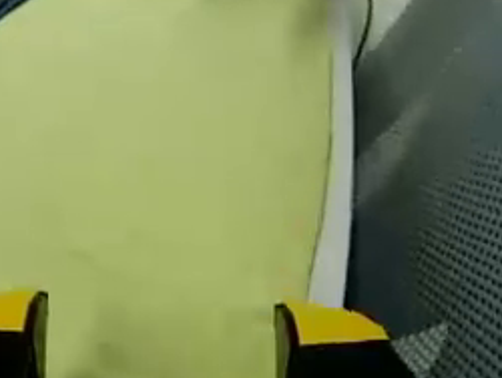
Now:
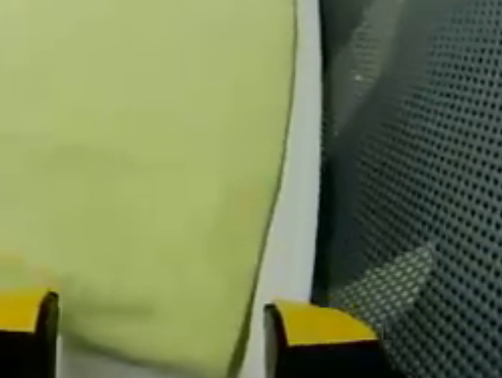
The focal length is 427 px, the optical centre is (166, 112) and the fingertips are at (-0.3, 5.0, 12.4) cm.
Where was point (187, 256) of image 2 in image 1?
[206, 356]
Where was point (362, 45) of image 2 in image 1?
[399, 146]
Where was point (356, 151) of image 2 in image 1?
[383, 256]
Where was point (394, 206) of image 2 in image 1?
[417, 297]
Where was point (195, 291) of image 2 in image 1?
out of view
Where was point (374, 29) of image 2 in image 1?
[411, 131]
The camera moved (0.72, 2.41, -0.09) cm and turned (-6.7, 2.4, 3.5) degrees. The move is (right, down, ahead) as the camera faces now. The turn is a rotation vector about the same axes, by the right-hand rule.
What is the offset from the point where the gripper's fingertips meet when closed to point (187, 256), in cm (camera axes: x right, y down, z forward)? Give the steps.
In image 1: (206, 356)
Lens distortion: too large to triangulate
Depth ≈ 14.0 cm
Right of the camera ≈ 0.7 cm
Down from the camera ≈ 4.9 cm
From the fingertips = (right, down, depth) − fingertips = (0.7, 4.9, 14.0) − (-0.3, 5.0, 12.4) = (1.0, -0.1, 1.6) cm
Would closing now pinch that exact spot? no
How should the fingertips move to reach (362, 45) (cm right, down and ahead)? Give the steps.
In image 1: (399, 146)
Lens distortion: too large to triangulate
Depth ≈ 19.5 cm
Right of the camera ≈ 9.8 cm
Down from the camera ≈ -3.3 cm
From the fingertips = (right, down, depth) − fingertips = (9.8, -3.3, 19.5) − (-0.3, 5.0, 12.4) = (10.1, -8.3, 7.1) cm
Would closing now pinch that exact spot? no
